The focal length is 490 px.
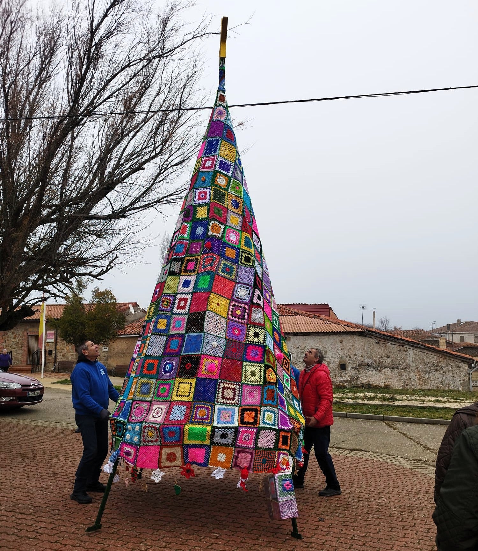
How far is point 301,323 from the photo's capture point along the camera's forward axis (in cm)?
2662

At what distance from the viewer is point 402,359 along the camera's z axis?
23391mm

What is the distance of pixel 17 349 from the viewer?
35.6 meters

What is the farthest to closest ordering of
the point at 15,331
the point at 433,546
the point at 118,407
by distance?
the point at 15,331 > the point at 118,407 > the point at 433,546

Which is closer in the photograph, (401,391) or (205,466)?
(205,466)

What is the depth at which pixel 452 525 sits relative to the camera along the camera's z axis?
7.30 feet

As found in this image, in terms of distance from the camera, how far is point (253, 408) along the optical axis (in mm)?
5020

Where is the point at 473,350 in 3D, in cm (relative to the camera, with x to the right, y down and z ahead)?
(2882, 919, 6053)

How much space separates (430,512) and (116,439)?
3631 millimetres

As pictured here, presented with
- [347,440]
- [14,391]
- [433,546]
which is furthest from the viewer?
[14,391]

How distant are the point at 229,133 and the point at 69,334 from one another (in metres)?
22.1

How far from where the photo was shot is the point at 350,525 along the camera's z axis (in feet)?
16.6

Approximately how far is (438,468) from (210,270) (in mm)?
3340

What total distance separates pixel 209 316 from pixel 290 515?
2.10 meters

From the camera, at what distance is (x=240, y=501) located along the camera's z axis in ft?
19.4

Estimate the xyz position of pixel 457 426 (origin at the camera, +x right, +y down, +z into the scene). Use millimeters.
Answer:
(1189, 824, 2684)

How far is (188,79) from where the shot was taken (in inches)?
403

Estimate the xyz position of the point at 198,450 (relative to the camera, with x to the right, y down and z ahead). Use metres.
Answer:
(-0.40, 1.72, 4.83)

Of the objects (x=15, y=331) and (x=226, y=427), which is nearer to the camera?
(x=226, y=427)

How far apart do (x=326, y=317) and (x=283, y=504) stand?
82.5 feet

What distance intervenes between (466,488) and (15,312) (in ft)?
33.9

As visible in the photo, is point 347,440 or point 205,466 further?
point 347,440

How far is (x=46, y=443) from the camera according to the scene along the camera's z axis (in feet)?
31.4
